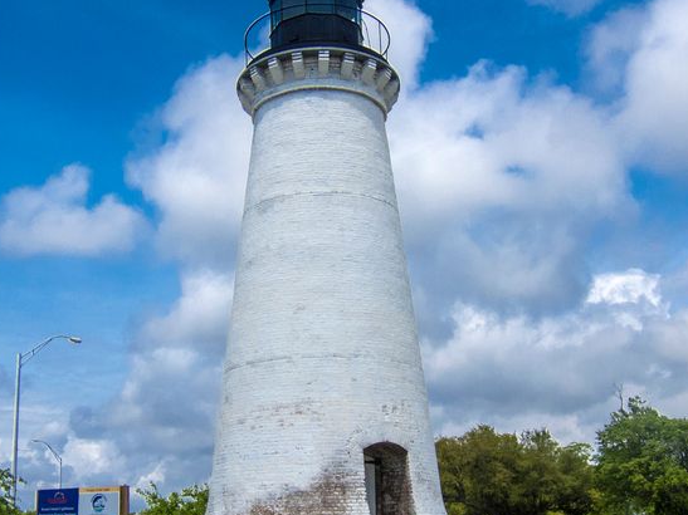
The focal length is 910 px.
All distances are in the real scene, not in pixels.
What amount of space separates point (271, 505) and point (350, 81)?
9.47 m

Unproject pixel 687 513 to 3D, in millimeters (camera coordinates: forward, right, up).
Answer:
(50525, 19200, -14309)

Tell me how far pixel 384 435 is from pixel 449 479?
1419 inches

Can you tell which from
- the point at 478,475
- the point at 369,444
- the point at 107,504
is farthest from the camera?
the point at 478,475

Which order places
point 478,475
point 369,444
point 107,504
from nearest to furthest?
point 107,504
point 369,444
point 478,475

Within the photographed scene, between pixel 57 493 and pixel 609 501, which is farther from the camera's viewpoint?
pixel 609 501

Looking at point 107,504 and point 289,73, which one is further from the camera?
point 289,73

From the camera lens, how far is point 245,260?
65.4 ft

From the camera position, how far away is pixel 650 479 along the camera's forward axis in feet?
163

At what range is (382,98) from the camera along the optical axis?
21553 millimetres

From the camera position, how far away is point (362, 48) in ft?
69.3

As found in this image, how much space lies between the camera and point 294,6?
21911mm

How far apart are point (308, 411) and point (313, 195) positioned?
4.70 meters

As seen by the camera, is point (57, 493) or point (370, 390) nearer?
point (57, 493)

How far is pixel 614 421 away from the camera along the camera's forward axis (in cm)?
5622

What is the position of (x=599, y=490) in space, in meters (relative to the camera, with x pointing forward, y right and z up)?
(53.84, 15.22, -13.90)

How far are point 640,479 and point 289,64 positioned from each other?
37.2 meters

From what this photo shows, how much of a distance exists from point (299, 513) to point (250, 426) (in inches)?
84.7

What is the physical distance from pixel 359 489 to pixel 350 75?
9.11 m

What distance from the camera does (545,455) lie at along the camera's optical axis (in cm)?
5339

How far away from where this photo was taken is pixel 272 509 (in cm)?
1721

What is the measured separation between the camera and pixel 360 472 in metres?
17.5

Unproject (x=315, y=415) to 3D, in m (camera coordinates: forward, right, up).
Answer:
(17.77, -0.57, -3.10)
